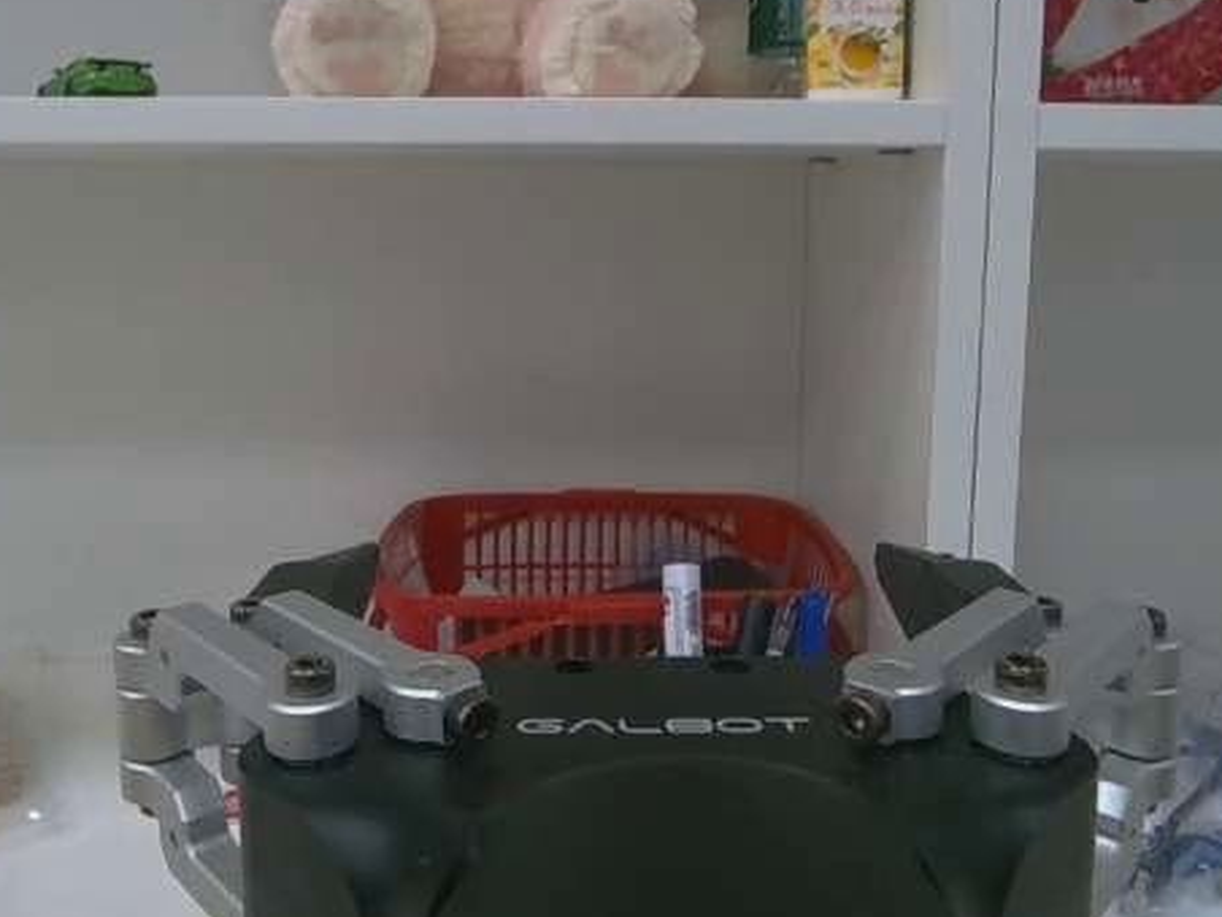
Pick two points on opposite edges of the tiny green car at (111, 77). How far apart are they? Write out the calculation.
Real size ≈ 5.2 cm
Edges: (47, 77), (155, 77)
Size in the image = 155 − 47 = 108 px
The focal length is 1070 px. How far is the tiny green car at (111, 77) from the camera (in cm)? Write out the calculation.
Depth = focal length × real size ÷ size in the image = 1070 × 5.2 ÷ 108 = 51.5 cm
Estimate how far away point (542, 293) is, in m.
0.680
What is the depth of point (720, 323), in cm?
68.4
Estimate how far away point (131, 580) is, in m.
0.699
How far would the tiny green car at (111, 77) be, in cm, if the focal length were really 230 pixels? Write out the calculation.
Depth = focal length × real size ÷ size in the image = 230 × 5.2 ÷ 108 = 11.1 cm
